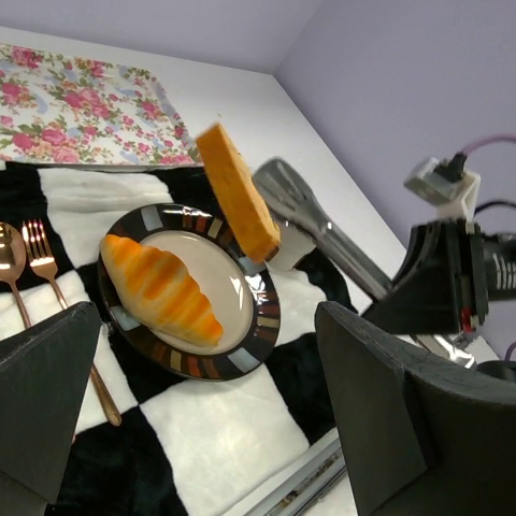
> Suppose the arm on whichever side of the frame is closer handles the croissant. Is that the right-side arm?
no
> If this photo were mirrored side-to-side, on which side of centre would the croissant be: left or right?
right
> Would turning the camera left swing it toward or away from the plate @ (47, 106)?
toward
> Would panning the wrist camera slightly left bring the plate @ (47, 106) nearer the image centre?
yes
